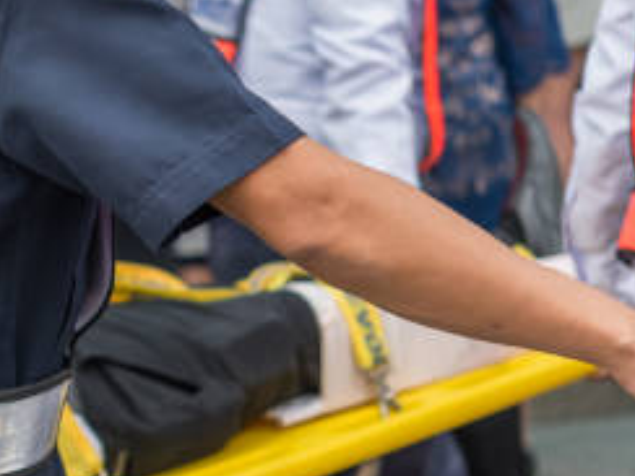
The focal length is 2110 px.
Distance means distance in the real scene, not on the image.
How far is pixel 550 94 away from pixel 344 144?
1.23 meters

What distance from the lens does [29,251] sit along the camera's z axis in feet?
6.08

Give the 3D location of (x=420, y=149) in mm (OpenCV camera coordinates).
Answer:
(174, -150, 3641)

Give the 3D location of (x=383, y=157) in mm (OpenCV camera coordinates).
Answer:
(105, -128, 3391)

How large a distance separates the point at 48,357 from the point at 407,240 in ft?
1.26

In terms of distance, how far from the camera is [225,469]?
113 inches

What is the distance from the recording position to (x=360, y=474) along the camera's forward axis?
3.35 m

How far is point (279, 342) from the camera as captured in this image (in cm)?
303

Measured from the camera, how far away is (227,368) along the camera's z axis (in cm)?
294

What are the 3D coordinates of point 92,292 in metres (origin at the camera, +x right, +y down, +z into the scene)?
(-0.22, 0.05, 2.07)

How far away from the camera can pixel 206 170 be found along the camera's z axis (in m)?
1.70

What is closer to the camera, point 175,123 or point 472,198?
point 175,123

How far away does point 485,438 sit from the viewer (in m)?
4.70

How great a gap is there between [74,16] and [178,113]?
0.11 meters

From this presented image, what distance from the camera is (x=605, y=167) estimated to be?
2850 mm

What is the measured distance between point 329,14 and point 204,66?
168 cm

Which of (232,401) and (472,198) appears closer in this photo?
(232,401)

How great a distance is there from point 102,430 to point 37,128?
116 centimetres

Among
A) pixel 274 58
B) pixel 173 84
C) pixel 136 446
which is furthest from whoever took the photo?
pixel 274 58

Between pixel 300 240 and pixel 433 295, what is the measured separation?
0.13m

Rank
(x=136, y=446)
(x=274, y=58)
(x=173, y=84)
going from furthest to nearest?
(x=274, y=58)
(x=136, y=446)
(x=173, y=84)

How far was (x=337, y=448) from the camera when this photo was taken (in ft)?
9.63

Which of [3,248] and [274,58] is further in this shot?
[274,58]
